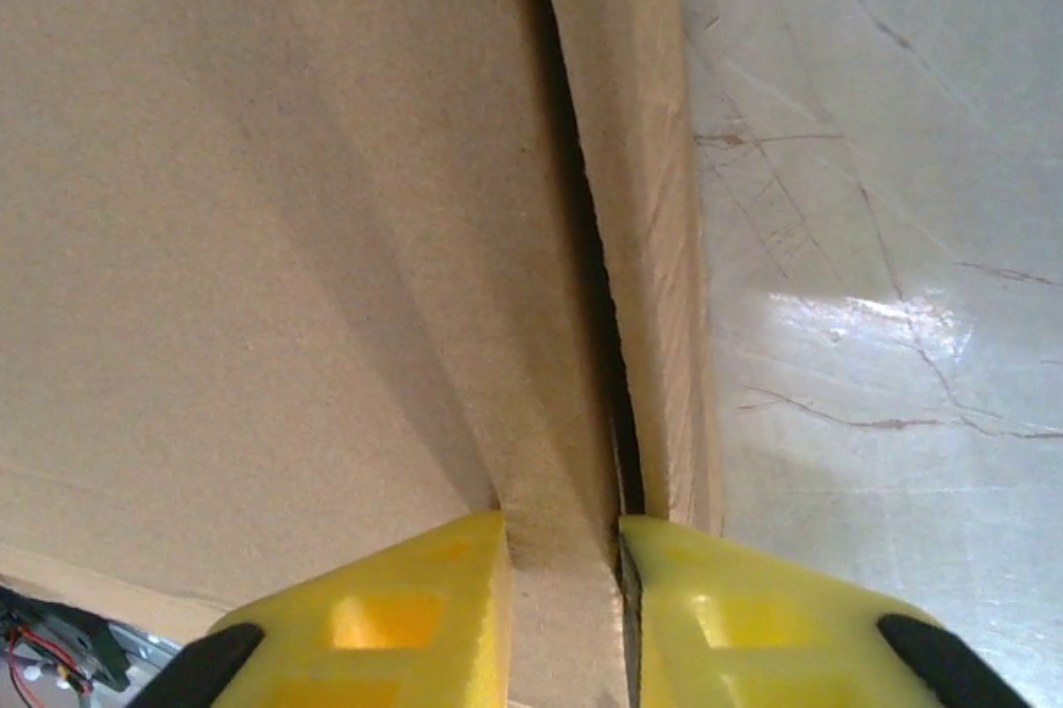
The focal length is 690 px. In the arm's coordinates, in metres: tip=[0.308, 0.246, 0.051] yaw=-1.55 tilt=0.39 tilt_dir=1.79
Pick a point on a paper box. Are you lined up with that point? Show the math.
Paper box: pixel (267, 215)
Spot straight below the gripper: (598, 481)
Offset right in the picture ≈ -0.061 m
Offset up in the picture ≈ 0.031 m
Picture right, in the arm's axes = (cos(yaw), sin(yaw)) = (cos(-1.55), sin(-1.55)) = (0.021, -1.000)
Picture up, in the arm's axes = (-sin(yaw), cos(yaw)) = (1.000, 0.021)
Move = offset right · picture right + offset up · picture up = -0.061 · (0.021, -1.000) + 0.031 · (1.000, 0.021) = (0.030, 0.062) m
Goal = tip + move = (0.308, 0.246) + (0.030, 0.062) = (0.338, 0.308) m
Distance to move = √(0.030² + 0.062²) = 0.069 m
Lined up (within 0.02 m)? 0.069 ≥ 0.02, so no
